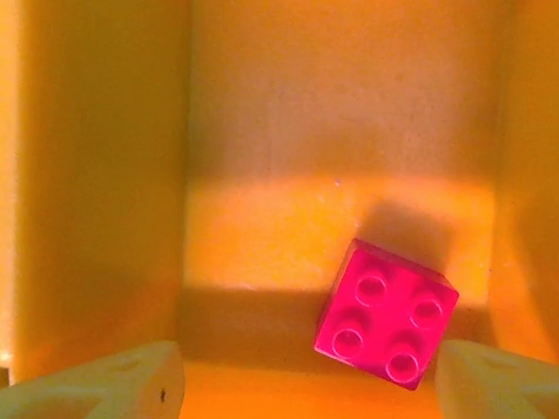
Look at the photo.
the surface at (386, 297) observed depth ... 0.127 meters.
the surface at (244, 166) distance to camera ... 0.150 meters.
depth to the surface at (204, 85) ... 0.148 meters.
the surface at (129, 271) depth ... 0.116 meters.
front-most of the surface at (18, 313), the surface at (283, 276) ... The surface at (18, 313).
